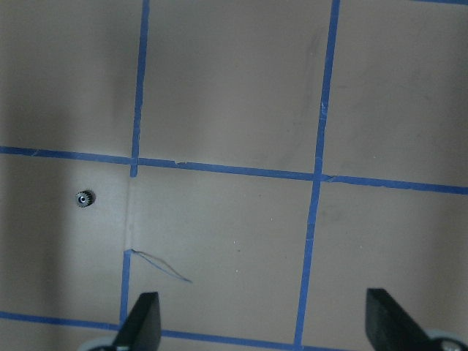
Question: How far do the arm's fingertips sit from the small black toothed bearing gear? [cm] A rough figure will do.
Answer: 37

